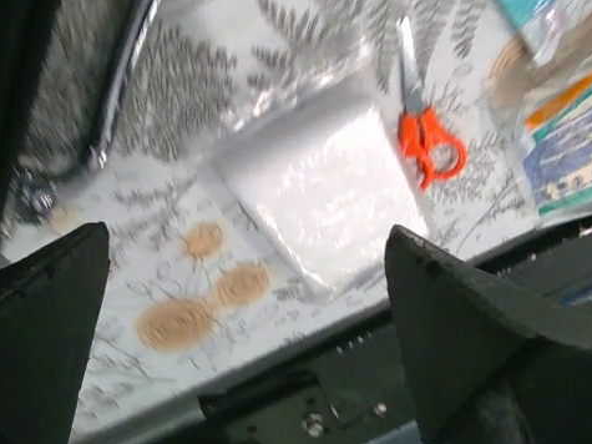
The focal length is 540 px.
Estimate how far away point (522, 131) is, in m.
0.26
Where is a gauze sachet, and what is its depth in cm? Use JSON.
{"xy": [310, 167], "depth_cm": 22.0}
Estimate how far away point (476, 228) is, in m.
0.31
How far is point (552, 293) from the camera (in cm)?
36.3
